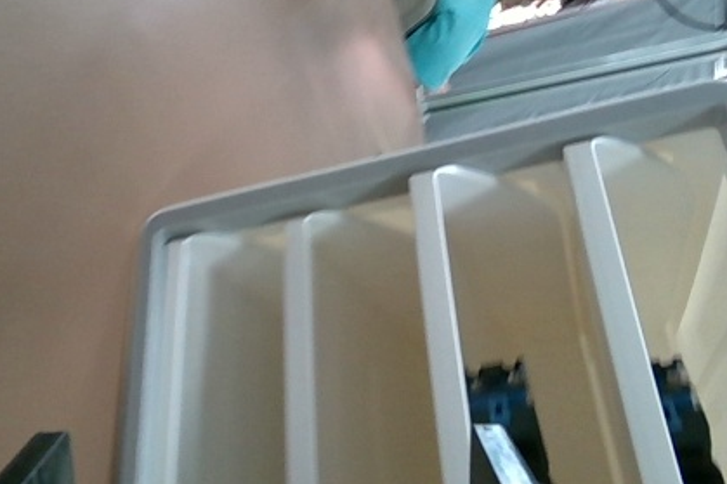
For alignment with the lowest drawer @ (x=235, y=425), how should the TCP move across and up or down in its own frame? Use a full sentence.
To center the lowest drawer @ (x=235, y=425) on the tool axis, the gripper moves 0.035 m to the left and 0.083 m down.
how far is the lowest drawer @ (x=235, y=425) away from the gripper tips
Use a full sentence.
The lowest drawer @ (x=235, y=425) is located 0.212 m from the end effector's fingertips.
